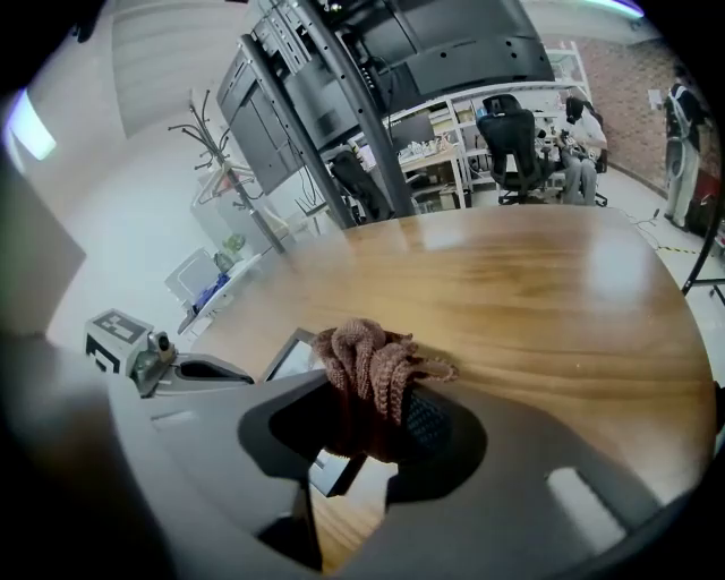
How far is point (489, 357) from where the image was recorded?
0.112 metres

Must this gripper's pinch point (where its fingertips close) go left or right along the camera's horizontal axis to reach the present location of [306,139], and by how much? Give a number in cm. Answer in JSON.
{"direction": "left", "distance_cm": 15.7}

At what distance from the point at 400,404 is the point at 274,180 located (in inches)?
35.56

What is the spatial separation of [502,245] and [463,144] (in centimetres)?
285.2

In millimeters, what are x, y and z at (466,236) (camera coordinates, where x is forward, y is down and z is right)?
(238, -82, 157)

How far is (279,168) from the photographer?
590mm

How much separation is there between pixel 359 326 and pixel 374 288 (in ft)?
0.507

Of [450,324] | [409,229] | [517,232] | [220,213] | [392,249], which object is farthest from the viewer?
[220,213]

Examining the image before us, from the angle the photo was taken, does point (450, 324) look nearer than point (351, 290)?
Yes

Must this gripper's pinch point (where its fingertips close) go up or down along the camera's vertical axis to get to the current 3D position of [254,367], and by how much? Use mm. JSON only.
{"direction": "down", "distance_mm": 66}

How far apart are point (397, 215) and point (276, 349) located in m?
0.400

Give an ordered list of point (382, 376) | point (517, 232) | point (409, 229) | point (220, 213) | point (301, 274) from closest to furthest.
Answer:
point (382, 376) → point (517, 232) → point (409, 229) → point (301, 274) → point (220, 213)

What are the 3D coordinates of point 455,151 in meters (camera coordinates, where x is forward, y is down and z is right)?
(1.321, -1.377, 0.906)

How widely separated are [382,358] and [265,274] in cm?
62.4

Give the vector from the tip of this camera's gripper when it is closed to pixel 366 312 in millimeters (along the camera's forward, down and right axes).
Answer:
(105, -24, 8)

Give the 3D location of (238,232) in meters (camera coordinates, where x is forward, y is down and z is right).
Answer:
(1.200, -0.467, -1.056)

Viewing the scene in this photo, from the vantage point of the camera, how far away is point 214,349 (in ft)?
1.066

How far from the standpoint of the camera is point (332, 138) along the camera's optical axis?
41.6 centimetres

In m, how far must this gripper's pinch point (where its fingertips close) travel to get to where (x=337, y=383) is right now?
0.029

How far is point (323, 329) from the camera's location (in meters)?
0.220

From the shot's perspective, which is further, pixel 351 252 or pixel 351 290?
pixel 351 252

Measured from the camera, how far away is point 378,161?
34.1 centimetres

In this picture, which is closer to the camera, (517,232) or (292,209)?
(517,232)

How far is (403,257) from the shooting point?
26.6 cm

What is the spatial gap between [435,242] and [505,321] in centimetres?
16.9

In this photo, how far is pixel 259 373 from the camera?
20.5 centimetres

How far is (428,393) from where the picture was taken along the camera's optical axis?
0.226 feet
